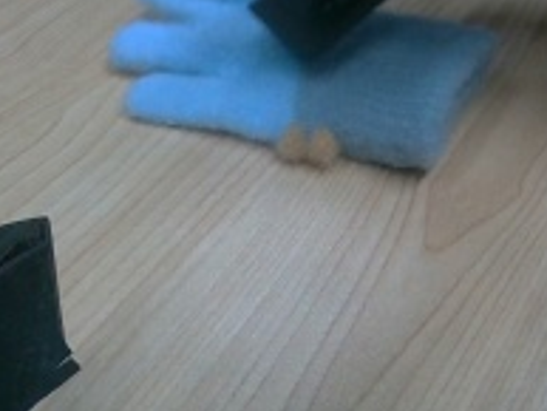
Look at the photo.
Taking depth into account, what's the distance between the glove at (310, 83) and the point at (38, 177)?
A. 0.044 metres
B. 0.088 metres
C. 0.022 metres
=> B
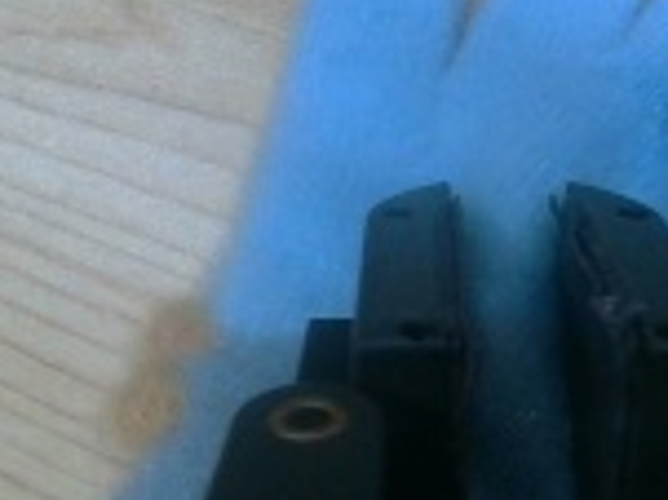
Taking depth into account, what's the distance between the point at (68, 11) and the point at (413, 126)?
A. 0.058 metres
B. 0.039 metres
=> A
